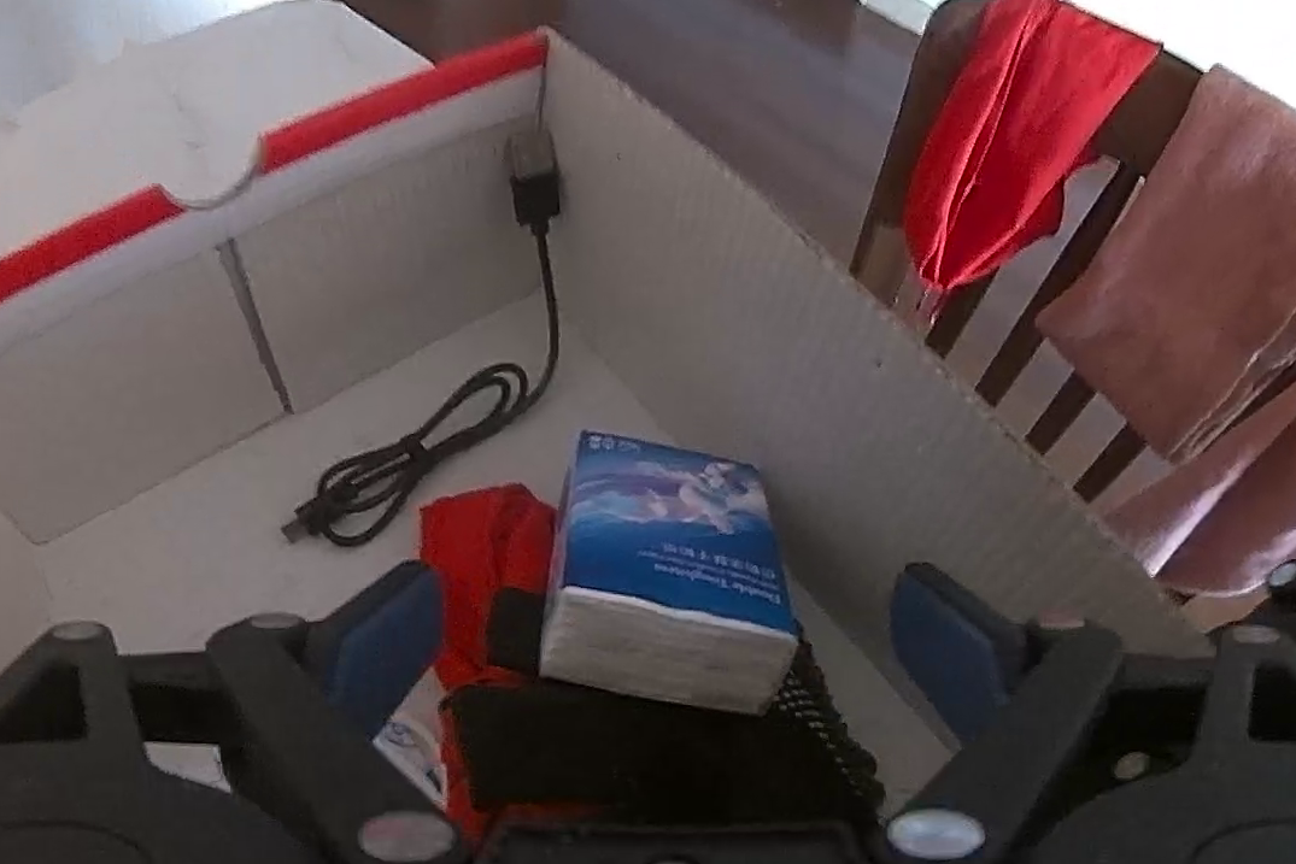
### Which is safer from a crop that removes the top part of the photo, the tissue pack or the black glove?
The black glove

### Which side of the photo, top or bottom, should a crop start from so that the black glove disappears before the tissue pack?
Bottom

